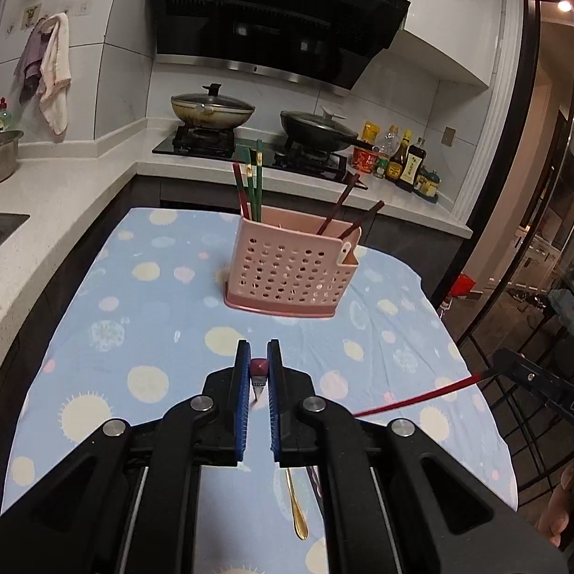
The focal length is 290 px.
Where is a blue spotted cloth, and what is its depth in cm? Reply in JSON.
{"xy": [147, 324], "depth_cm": 36.1}
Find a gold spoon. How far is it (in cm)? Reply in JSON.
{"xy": [295, 509], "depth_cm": 20.8}
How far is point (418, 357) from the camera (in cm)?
41.9
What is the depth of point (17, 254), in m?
0.316
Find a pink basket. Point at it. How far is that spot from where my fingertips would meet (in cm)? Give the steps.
Where the fingertips would meet: at (257, 347), depth ≈ 13.1 cm
Pink basket: at (284, 270), depth ≈ 39.2 cm
Ahead = object depth - fingertip depth = 39.2 - 13.1 = 26.1 cm
Right of the fingertips ≈ 3.7 cm
Down from the fingertips ≈ -3.8 cm
Total distance = √(ahead² + right² + down²) = √(26.1² + 3.7² + (-3.8)²) = 26.6 cm
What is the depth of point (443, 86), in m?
1.059
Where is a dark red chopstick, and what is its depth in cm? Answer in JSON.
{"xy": [246, 215], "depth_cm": 35.4}
